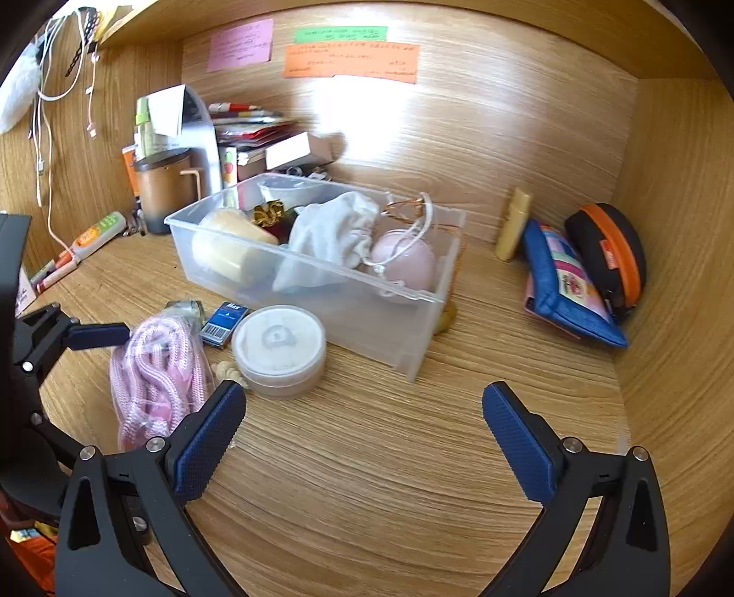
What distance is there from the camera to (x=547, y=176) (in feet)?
0.994

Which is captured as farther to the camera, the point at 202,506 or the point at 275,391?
the point at 275,391

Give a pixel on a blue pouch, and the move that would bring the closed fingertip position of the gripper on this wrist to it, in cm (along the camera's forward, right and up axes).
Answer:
(564, 284), offset (9.0, 19.2, 5.7)

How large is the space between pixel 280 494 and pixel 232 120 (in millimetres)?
459

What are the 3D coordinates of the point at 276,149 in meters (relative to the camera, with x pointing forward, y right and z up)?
(0.341, -0.120, 0.218)

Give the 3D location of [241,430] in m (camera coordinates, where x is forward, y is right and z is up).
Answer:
(0.157, -0.077, -0.080)

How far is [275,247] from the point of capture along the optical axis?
0.180 metres

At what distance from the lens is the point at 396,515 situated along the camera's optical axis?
0.126 m

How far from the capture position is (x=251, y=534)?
0.106m

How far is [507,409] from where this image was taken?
0.277ft

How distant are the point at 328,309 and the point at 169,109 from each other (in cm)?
34.6

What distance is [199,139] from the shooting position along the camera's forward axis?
30.1 cm

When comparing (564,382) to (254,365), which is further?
(564,382)

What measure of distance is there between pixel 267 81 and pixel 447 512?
56.7 cm

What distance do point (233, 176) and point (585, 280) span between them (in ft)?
1.498

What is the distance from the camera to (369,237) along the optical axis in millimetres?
224

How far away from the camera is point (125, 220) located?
0.336 meters

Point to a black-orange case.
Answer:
[610, 252]

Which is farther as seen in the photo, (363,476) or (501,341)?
(501,341)
